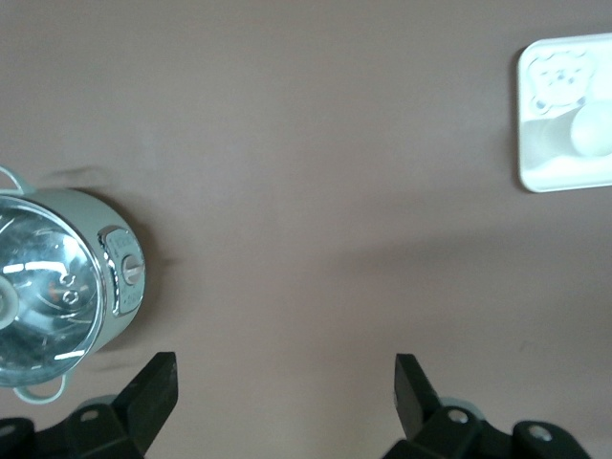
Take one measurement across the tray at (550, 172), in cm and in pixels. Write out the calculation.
Real span ≈ 22.5 cm
Opposite edges: (564, 37), (564, 189)
Span in the image = 189 − 37 = 152 px
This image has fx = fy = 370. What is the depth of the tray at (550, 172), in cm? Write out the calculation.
Distance from the camera = focal length × real span / span in the image = 370 × 22.5 / 152 = 54.8 cm
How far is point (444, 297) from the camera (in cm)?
59.8
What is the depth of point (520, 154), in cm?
56.6
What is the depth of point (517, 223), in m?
0.584
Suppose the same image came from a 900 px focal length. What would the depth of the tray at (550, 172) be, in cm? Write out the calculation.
Distance from the camera = focal length × real span / span in the image = 900 × 22.5 / 152 = 133.2 cm
